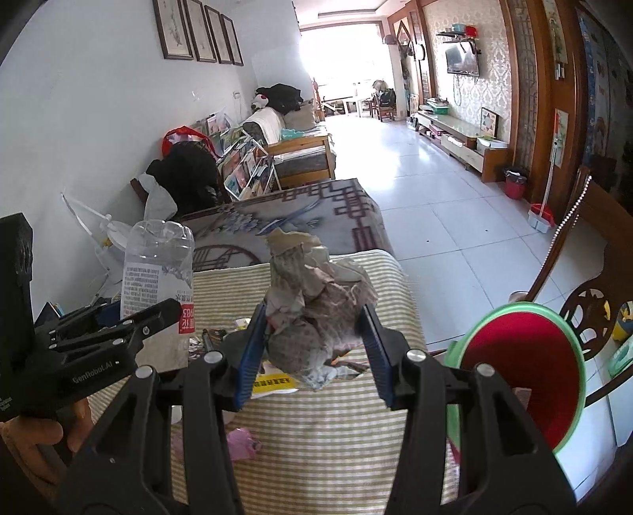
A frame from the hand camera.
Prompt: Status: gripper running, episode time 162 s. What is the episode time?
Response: The episode time is 162 s.

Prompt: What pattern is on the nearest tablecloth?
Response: It has a small checked pattern in pale and yellowish-brown tones.

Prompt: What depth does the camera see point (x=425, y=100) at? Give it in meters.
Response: ~3.256 metres.

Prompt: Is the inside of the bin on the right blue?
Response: No, it's red.

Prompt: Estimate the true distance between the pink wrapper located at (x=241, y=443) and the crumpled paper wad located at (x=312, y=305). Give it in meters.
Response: ~0.232 metres.

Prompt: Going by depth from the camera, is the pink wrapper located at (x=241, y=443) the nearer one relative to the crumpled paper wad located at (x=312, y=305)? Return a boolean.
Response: False

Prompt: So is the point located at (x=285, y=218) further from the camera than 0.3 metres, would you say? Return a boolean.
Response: True

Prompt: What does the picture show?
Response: A gripper holds crumpled paper above a cloth-covered table with a plastic bottle and litter, in a long, bright living room with a bin at the right.

